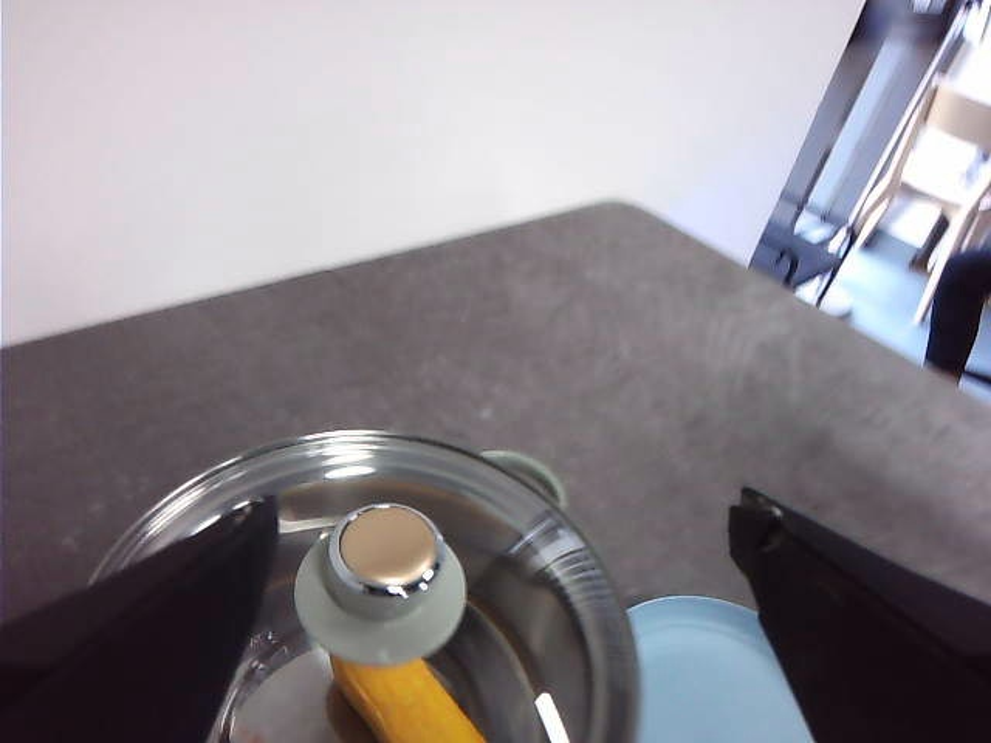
Robot, is the lid at <538, 661> under 0.2 meters from your finger tips?
no
How much space is there between your fingertips and the wide light-blue plate at <714, 688>? No need to be exact.
0.41 meters
